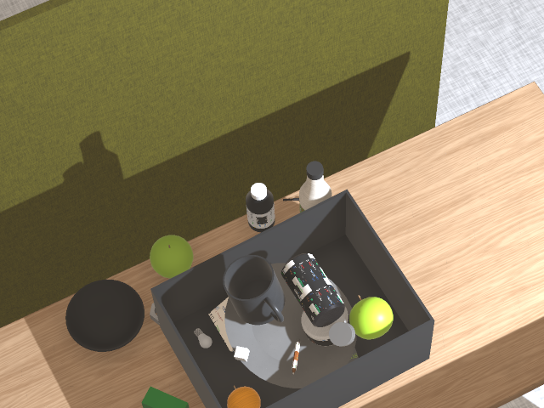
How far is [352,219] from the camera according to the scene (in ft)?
9.228

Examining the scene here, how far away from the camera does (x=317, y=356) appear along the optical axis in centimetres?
272.3

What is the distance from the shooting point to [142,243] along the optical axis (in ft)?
11.779

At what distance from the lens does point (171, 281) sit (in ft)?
8.837

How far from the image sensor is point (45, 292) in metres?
3.563

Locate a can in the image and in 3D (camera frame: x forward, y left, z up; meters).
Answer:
(313,290), at (2.661, -0.072, -0.150)

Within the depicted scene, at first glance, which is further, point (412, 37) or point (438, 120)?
point (438, 120)

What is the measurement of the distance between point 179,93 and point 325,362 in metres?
0.723

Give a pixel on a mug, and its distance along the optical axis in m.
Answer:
(254, 290), 2.725 m

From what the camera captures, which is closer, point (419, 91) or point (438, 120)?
point (419, 91)

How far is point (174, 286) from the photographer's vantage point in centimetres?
271.7

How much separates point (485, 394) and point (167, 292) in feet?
1.971

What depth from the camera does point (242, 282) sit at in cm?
272.0

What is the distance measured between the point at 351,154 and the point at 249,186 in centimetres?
28.3

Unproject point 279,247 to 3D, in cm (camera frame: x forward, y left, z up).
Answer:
(280.7, -1.3, -8.1)

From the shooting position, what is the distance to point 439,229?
291.1 cm

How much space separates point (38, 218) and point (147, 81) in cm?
43.8

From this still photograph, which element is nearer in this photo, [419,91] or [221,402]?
[221,402]

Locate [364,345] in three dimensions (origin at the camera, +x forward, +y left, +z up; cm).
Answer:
(280.0, -16.9, -26.0)
